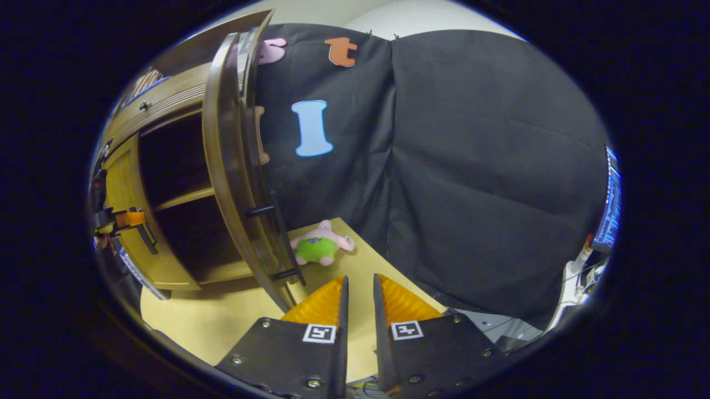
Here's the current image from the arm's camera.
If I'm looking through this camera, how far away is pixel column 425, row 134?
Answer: It's about 30.9 inches away.
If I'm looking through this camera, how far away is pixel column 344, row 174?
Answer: It's about 36.4 inches away.
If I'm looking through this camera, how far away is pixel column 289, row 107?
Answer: It's about 27.7 inches away.
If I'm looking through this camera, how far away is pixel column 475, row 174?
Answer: It's about 25.1 inches away.
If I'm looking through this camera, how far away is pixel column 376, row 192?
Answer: It's about 41.3 inches away.
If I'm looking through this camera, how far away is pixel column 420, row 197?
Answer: It's about 35.4 inches away.
